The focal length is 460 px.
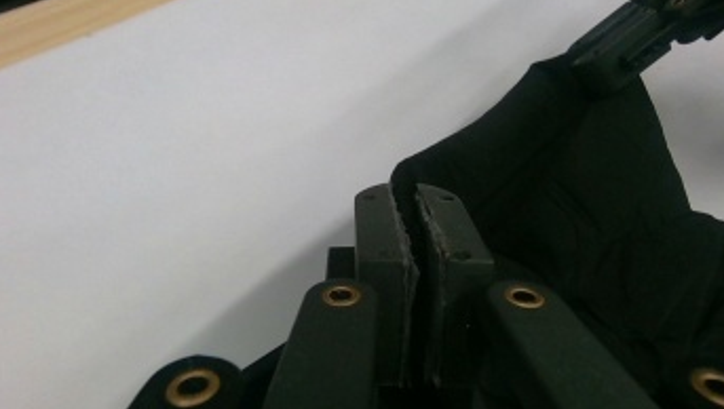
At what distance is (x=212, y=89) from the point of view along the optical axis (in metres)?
0.28

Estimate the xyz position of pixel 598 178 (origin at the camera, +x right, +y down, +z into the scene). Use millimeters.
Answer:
(115, -13, 222)

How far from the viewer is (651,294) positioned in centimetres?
20.6

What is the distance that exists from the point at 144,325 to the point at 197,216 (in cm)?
5.6

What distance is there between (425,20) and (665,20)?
178 mm

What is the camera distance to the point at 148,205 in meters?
0.22

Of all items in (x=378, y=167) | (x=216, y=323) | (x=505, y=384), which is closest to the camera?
(x=505, y=384)

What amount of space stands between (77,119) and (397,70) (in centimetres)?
19.4

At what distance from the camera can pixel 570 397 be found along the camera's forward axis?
2.08 inches

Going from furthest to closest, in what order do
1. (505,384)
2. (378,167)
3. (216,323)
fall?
1. (378,167)
2. (216,323)
3. (505,384)

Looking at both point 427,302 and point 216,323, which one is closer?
point 427,302

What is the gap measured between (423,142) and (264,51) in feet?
0.42

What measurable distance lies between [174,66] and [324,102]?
10.0 cm

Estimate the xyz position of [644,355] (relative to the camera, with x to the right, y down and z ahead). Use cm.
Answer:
(11.8, 6.3, 19.0)

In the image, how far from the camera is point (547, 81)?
226mm

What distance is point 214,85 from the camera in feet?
0.92

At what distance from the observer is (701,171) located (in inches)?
10.54

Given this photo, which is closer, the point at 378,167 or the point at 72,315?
the point at 72,315

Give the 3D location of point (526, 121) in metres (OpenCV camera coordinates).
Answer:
(0.078, -0.040, 0.215)

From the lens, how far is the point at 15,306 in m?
0.19

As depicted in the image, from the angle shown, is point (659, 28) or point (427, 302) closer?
point (427, 302)

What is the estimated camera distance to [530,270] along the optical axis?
20.7 cm

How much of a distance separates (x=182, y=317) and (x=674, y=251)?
0.740 ft
